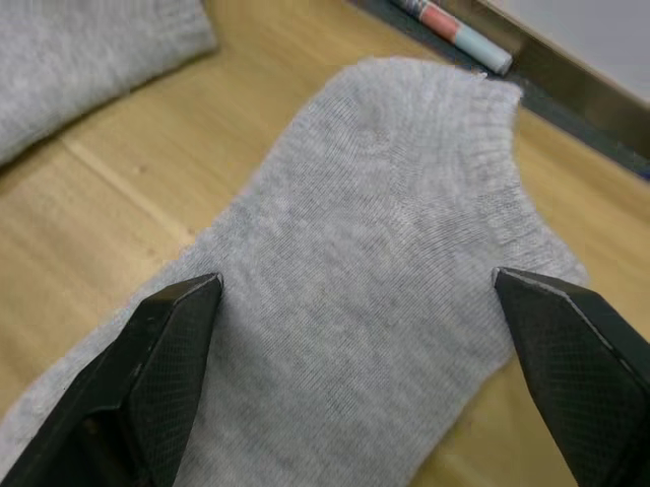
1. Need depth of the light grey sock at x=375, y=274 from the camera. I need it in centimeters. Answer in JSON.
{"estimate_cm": 11.1}
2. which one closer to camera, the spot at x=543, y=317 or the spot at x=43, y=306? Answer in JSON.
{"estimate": "spot at x=543, y=317"}
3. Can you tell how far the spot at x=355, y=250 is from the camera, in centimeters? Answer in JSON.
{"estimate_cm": 11.4}
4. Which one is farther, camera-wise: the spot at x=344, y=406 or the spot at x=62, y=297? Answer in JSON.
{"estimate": "spot at x=62, y=297"}
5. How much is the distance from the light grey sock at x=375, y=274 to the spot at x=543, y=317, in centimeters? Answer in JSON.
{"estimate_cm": 4.3}
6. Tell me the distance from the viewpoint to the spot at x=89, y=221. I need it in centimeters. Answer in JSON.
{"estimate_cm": 12.9}
